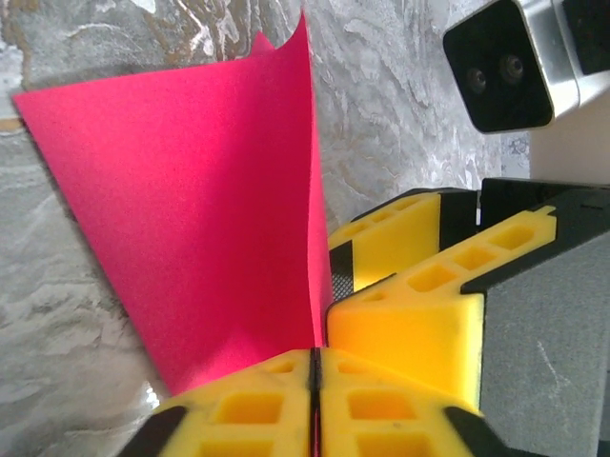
### Is distance camera to the point at 219,372 smaller than 0.22 meters?
yes

### Looking at this photo, is the point at 446,132 farther from the camera than the point at 41,250?
yes

### ok so the point at 5,218 and the point at 437,214, which one is further away from the camera in this shot
the point at 437,214

### Which of the point at 394,173 or the point at 295,58 is the shorter distance from the camera?
the point at 295,58

### Checking: how far is the point at 295,58 from the point at 437,214? In m, please. No need to be exact.
0.08 meters

